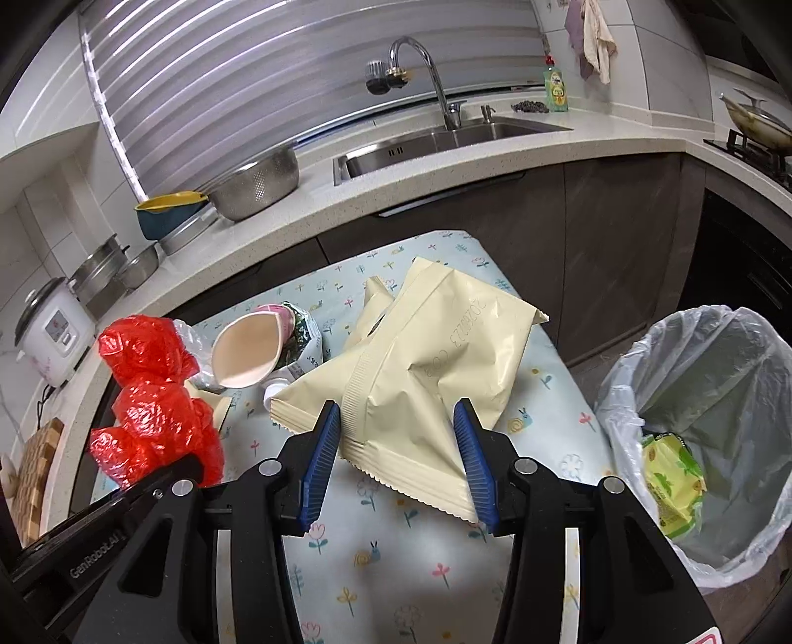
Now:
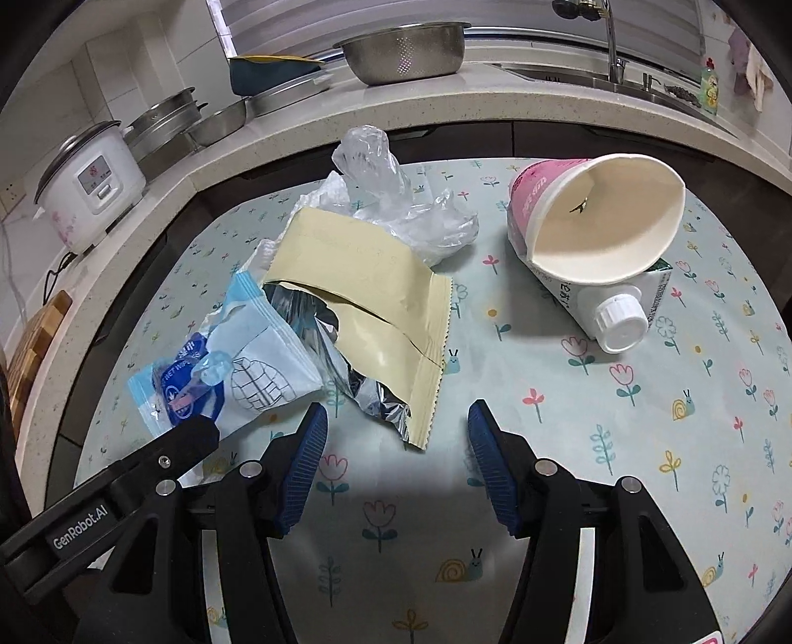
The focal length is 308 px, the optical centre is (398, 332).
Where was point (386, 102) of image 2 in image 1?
[226, 253]
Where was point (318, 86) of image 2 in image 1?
[206, 221]
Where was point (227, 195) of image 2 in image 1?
hidden
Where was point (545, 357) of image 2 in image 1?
[264, 421]
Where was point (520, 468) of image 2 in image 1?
on the gripper
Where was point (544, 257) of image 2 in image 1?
[226, 378]
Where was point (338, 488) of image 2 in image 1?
hidden
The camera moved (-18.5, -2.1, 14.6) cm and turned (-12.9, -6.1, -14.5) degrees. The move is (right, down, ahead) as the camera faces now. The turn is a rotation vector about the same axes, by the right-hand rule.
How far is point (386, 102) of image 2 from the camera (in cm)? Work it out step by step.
In image 1: (226, 253)
Lens distortion: too large to triangulate
Depth by eye ≈ 30.9 cm
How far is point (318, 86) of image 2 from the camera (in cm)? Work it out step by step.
In image 1: (206, 221)
Lens distortion: too large to triangulate
Depth by eye ≈ 57.2 cm
